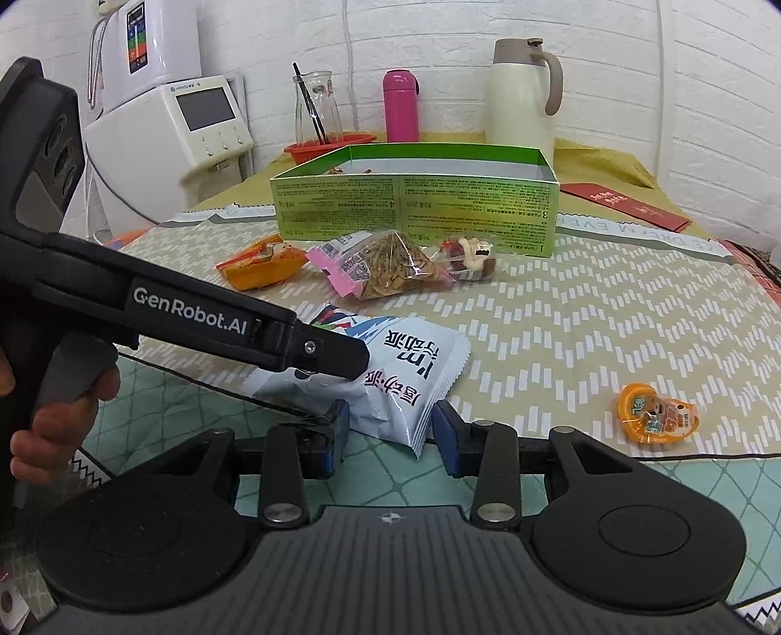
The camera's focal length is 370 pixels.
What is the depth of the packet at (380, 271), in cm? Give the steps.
True size ≈ 4.7 cm
Edge pixels: (372, 232), (386, 296)
Apparent size = √((386 − 372)² + (296 − 232)²) = 66 px
Distance from the camera = focal length × true size ÷ apparent size = 370 × 4.7 ÷ 66 = 26.3 cm
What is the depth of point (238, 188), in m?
0.651
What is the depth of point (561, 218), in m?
0.388
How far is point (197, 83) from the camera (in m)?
0.622
